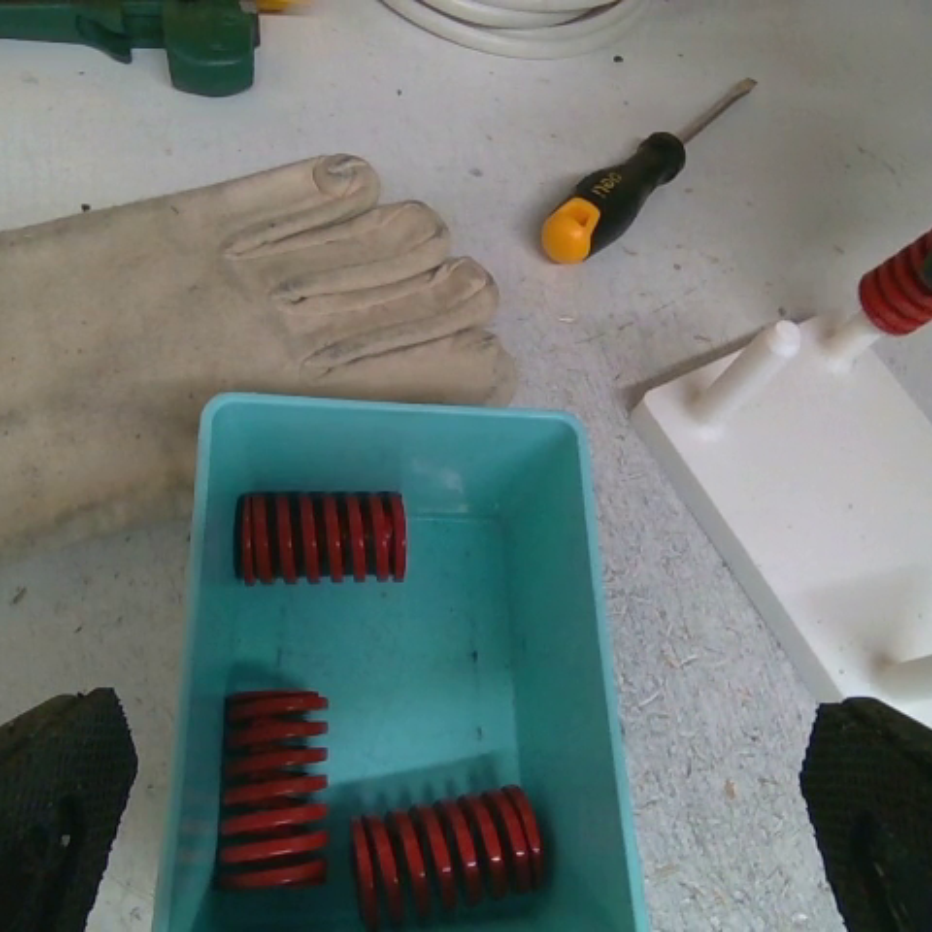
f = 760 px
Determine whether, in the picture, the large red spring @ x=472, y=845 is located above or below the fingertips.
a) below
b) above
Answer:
a)
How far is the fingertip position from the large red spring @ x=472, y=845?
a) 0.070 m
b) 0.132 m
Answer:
b)
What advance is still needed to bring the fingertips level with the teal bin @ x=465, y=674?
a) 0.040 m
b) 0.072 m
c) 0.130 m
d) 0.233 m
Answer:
c)
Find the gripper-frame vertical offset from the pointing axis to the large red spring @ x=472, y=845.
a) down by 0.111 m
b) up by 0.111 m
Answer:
a)
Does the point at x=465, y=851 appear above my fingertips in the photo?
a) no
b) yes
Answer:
a)
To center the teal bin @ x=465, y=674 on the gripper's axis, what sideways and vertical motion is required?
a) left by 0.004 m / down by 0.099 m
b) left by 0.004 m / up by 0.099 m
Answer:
a)
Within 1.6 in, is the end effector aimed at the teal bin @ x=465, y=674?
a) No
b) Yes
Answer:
a)
